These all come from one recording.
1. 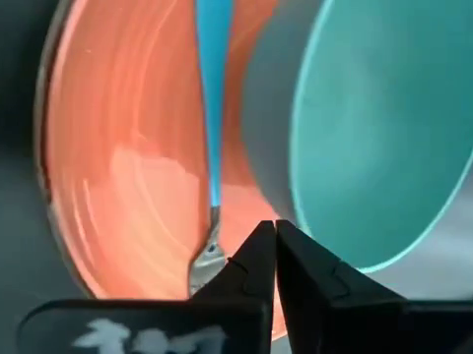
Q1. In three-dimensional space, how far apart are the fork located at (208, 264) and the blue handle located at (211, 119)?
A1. Best guess: 7.8 centimeters.

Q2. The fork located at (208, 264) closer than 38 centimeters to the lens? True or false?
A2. True.

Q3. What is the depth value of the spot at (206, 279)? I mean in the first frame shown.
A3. It's about 17.3 centimeters away.

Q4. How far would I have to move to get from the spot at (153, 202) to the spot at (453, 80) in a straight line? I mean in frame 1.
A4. About 17.5 centimeters, straight-line.

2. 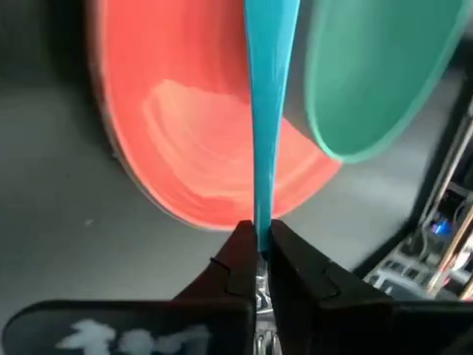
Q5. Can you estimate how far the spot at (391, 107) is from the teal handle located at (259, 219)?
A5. About 16.5 centimeters.

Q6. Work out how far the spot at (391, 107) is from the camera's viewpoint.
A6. Approximately 21.2 centimeters.

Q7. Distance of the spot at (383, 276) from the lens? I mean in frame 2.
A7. Maybe 218.0 centimeters.

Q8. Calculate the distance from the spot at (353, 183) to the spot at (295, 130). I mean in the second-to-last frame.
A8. The distance is about 9.8 centimeters.

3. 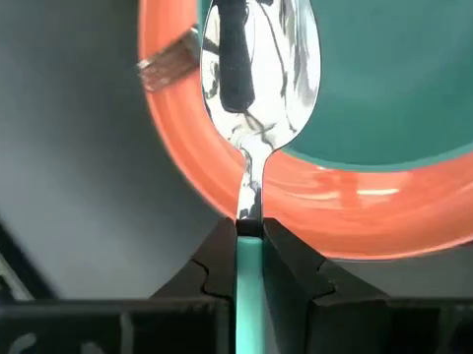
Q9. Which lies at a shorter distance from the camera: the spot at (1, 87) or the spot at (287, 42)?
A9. Pretty sure it's the spot at (287, 42).

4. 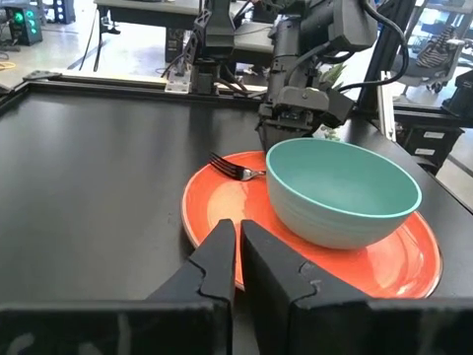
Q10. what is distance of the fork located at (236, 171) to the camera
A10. The fork located at (236, 171) sits about 41.4 centimeters away.

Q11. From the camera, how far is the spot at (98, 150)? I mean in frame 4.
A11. The spot at (98, 150) sits about 45.5 centimeters away.

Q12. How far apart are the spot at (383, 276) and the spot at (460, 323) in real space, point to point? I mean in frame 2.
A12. Around 245.3 centimeters, point to point.

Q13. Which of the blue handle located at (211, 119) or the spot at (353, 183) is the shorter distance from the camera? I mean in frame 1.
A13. Looks like the blue handle located at (211, 119).

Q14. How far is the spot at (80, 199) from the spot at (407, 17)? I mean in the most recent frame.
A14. approx 64.9 centimeters

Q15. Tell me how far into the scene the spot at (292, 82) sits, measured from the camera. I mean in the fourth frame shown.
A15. I'd estimate 40.4 centimeters.

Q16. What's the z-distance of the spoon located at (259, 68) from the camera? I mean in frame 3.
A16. Estimated at 9.9 centimeters.

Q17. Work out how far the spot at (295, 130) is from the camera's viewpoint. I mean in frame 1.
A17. Close to 10.7 centimeters.

